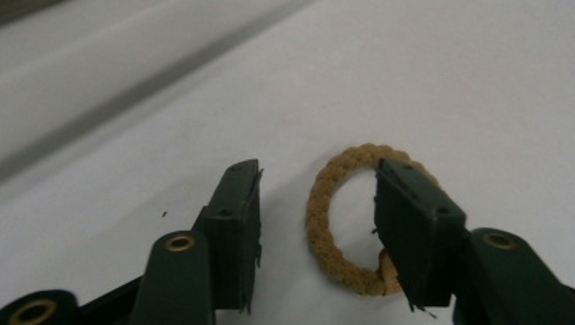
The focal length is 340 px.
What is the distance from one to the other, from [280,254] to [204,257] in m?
0.055

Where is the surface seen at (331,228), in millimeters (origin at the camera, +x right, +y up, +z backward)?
(16, -24, -122)

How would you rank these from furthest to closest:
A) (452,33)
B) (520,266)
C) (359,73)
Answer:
1. (452,33)
2. (359,73)
3. (520,266)

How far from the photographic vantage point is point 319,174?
4.93 inches

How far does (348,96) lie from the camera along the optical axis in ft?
0.496

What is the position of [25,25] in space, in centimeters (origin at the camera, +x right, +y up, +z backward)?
(-11.6, 6.0, -14.7)

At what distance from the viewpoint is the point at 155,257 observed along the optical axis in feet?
0.208

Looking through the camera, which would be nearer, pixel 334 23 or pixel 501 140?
pixel 501 140

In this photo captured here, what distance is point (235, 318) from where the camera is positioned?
0.105 meters

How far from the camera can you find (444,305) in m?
0.074

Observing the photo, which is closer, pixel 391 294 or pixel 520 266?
pixel 520 266

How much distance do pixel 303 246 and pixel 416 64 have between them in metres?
0.108

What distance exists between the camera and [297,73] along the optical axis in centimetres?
15.3

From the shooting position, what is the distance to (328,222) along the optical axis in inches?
4.63

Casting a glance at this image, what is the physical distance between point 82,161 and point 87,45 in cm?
5.8

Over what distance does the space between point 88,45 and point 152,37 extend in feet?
0.088

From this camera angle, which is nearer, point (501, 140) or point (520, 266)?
point (520, 266)

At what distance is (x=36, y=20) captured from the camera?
0.149 m

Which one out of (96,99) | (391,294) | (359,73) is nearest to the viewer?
(391,294)

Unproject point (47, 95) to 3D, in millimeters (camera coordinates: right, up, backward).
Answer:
(-96, 27, -133)

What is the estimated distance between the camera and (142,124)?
0.433 feet

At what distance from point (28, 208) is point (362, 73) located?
0.471ft

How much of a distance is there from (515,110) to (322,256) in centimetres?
12.1
